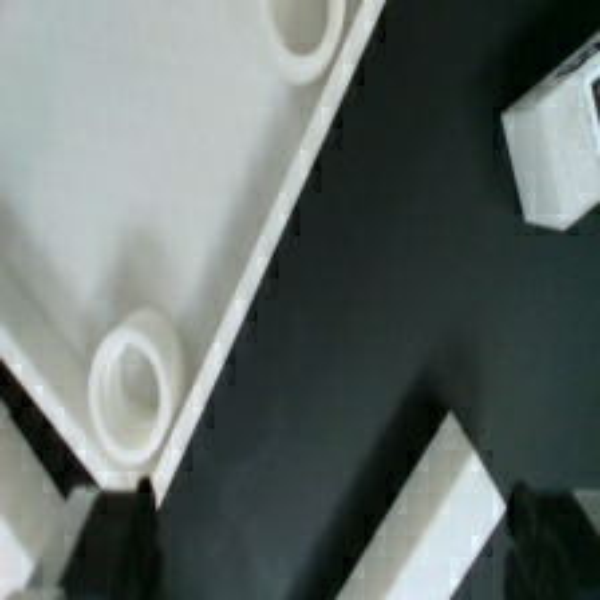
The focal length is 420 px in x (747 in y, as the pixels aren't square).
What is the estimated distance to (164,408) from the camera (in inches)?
6.96

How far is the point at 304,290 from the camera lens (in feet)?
0.651

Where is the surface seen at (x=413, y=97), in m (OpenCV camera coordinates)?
(0.050, -0.050, 0.192)

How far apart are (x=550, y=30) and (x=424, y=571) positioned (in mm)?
147

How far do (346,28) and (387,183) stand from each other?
4.3 centimetres

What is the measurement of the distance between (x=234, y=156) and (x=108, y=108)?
0.057 meters

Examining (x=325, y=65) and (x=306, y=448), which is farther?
(x=306, y=448)

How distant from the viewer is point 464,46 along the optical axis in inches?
7.50

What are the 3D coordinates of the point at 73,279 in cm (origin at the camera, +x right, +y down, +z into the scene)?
(-10.6, -0.4, 19.5)

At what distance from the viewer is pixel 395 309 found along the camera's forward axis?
0.200 meters

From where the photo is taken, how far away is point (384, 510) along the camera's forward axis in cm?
20.9

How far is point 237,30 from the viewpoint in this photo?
7.35 inches

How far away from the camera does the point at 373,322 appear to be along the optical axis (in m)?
0.201

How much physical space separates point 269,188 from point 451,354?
0.097 m

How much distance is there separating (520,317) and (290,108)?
12.2 centimetres

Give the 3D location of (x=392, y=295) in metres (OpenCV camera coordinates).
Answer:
(0.042, 0.000, 0.200)

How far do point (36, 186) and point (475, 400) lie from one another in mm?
212

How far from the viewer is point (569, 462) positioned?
209mm

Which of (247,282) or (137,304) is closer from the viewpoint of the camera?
(247,282)

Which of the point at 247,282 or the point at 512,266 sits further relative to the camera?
the point at 512,266

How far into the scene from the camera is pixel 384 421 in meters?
0.205
